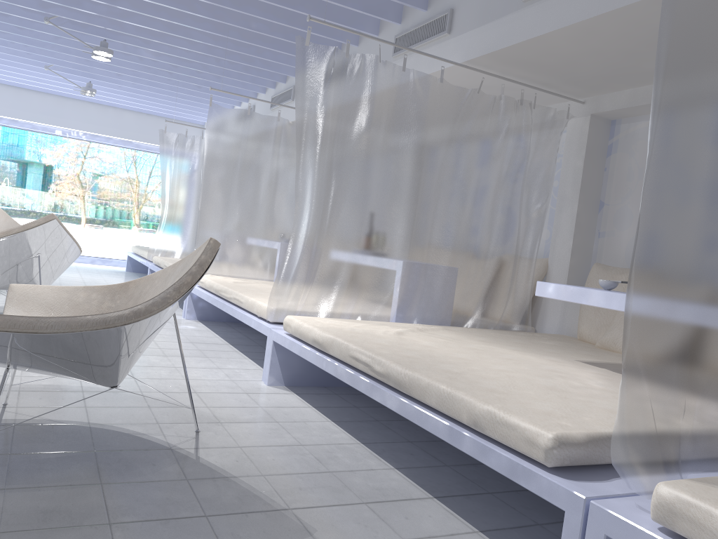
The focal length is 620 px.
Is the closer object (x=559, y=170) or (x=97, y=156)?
(x=559, y=170)

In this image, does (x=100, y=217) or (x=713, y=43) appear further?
(x=100, y=217)

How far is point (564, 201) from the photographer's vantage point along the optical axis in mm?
4294

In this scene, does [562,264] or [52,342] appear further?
[562,264]

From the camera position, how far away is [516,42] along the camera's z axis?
11.1ft

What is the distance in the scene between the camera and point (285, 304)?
3393 mm

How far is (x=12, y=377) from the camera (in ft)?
7.94

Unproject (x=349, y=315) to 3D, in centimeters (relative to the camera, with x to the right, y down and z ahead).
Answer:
(-5, 27, 360)

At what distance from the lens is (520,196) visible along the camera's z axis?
4.01 metres

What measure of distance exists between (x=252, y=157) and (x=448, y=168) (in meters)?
2.28

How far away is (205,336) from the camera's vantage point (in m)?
4.59

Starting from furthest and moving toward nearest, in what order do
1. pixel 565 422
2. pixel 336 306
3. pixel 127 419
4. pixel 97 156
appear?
pixel 97 156, pixel 336 306, pixel 127 419, pixel 565 422

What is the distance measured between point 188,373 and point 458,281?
5.55ft

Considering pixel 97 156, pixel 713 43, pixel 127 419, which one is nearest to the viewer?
pixel 713 43

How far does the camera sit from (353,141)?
11.4ft

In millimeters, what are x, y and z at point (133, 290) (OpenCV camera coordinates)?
(-938, 86, 2586)

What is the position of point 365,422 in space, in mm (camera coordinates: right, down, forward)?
(31, 704, 2872)

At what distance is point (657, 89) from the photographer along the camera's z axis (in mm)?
1352

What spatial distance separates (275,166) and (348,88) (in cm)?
224

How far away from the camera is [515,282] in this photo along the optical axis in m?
4.18

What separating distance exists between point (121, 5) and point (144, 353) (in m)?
2.96

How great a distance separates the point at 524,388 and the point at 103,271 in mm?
7827

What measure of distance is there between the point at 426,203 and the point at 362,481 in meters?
2.02
